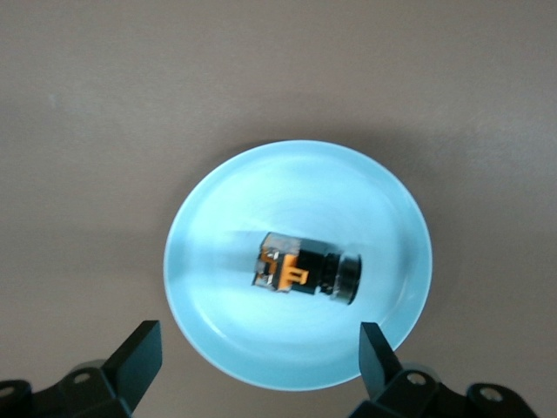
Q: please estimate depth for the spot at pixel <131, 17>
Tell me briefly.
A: The spot at pixel <131, 17> sits about 21.5 cm away.
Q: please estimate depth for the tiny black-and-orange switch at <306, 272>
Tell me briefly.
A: The tiny black-and-orange switch at <306, 272> sits about 21.3 cm away.
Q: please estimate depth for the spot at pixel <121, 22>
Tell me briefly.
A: The spot at pixel <121, 22> sits about 21.5 cm away.
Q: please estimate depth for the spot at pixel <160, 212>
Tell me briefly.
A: The spot at pixel <160, 212> sits about 24.3 cm away.
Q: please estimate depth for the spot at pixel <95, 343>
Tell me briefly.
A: The spot at pixel <95, 343> sits about 26.5 cm away.
